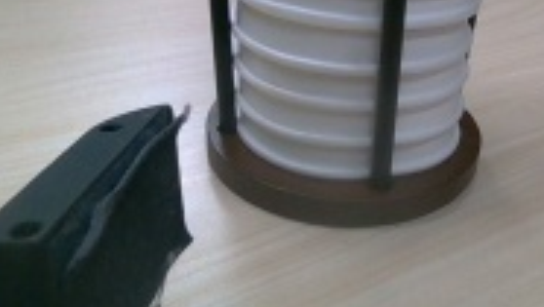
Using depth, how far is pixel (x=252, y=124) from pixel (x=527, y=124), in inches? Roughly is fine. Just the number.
5
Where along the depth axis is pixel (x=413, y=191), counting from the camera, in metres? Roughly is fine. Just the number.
0.21
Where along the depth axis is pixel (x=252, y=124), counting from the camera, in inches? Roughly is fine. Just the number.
9
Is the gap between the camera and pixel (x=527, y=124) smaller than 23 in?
yes
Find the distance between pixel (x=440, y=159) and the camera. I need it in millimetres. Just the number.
222
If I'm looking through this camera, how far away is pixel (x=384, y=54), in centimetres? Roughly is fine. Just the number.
18
